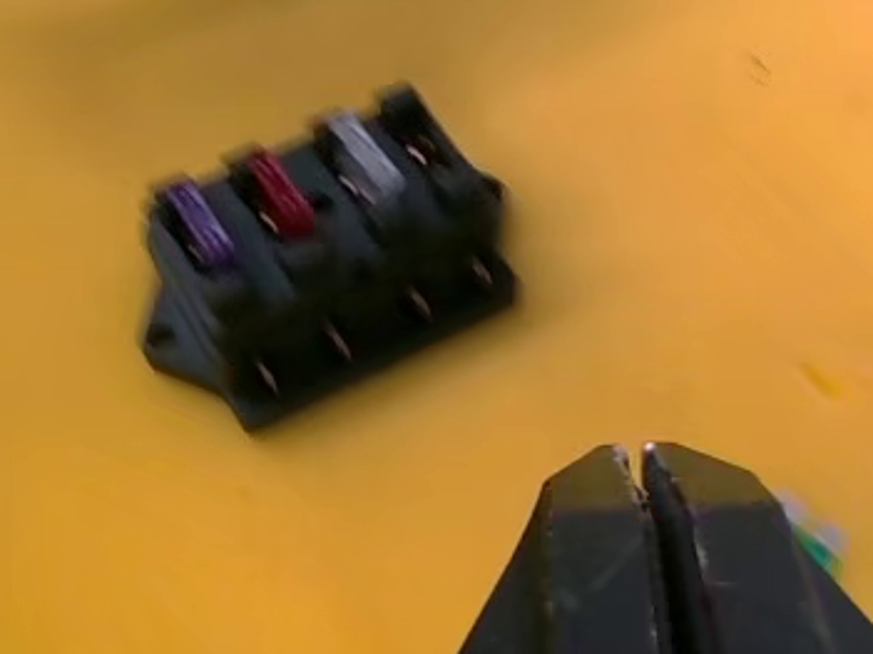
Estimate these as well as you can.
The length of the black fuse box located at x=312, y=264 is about 0.076 m.
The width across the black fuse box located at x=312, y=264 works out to 0.047 m.
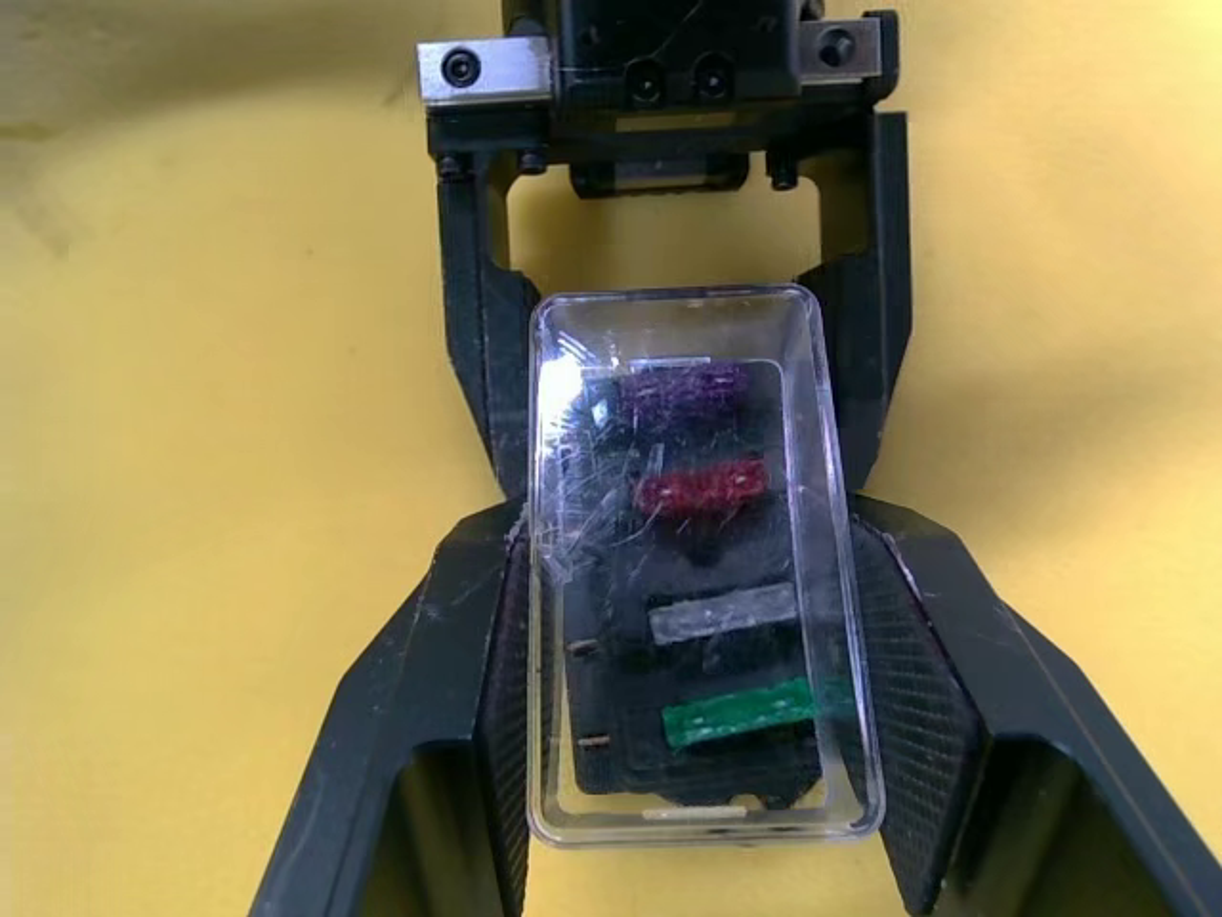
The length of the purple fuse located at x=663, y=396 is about 0.016 m.
